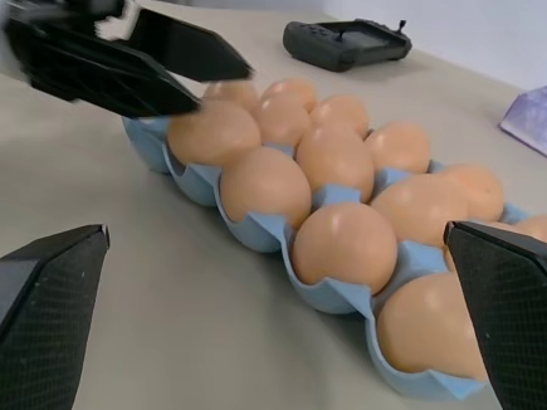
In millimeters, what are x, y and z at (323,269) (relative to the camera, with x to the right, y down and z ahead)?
(21, 27, 212)

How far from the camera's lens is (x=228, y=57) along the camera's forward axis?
0.891ft

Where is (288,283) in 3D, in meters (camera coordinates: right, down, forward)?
(0.007, 0.039, 0.245)

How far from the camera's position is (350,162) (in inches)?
10.73

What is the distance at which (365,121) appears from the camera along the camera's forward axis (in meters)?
0.345

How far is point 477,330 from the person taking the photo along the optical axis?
0.310 ft

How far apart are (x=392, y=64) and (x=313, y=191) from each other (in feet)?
1.726

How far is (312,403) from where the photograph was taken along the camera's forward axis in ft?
0.606

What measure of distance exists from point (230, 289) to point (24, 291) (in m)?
0.168

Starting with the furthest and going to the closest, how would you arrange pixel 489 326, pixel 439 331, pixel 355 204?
pixel 355 204
pixel 439 331
pixel 489 326

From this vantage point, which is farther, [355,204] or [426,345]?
[355,204]

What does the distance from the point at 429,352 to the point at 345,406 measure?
0.037 meters

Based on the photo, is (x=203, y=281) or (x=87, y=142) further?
(x=87, y=142)

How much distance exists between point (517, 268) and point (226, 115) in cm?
19.7

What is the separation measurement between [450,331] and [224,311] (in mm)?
94

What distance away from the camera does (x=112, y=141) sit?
1.101 feet

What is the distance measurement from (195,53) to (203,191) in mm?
80

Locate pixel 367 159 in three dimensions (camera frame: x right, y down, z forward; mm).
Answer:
(53, -26, 283)

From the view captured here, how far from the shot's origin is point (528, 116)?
1.707ft

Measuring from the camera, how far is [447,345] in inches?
7.10

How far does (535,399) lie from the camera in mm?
75

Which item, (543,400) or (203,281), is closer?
(543,400)

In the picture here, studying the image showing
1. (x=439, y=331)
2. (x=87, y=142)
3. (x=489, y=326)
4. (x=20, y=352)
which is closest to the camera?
(x=20, y=352)
